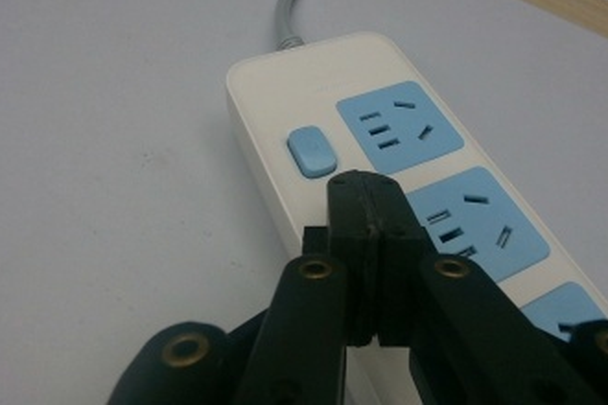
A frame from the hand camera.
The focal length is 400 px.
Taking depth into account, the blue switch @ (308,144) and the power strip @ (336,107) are 2 cm apart.
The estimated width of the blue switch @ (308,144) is 1 cm.
